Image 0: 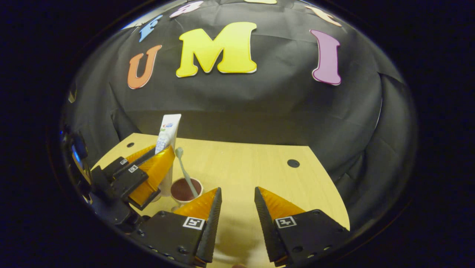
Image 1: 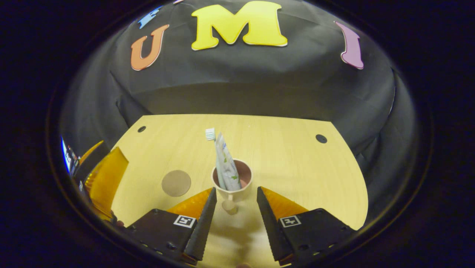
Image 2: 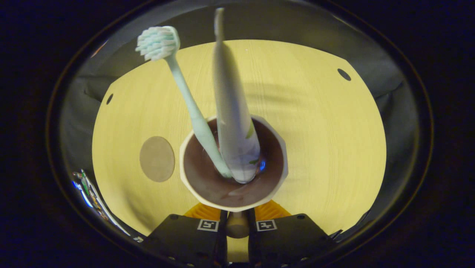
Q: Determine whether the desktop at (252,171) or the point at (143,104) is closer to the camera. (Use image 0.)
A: The desktop at (252,171)
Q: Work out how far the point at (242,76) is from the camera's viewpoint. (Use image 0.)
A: 37.5 centimetres
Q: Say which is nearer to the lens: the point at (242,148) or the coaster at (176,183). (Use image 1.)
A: The coaster at (176,183)
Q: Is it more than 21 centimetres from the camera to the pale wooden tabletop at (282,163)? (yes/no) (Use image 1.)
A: Yes
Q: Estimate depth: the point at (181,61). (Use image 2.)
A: 23.0 centimetres
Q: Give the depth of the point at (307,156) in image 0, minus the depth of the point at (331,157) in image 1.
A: 14.9 centimetres
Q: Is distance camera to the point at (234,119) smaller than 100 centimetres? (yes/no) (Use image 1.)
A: Yes
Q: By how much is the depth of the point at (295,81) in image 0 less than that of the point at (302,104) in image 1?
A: 7.2 centimetres
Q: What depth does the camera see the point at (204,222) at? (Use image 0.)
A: 7.0 centimetres
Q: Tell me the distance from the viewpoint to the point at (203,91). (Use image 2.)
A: 21.1 centimetres
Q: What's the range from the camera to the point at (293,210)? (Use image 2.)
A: 16.7 centimetres
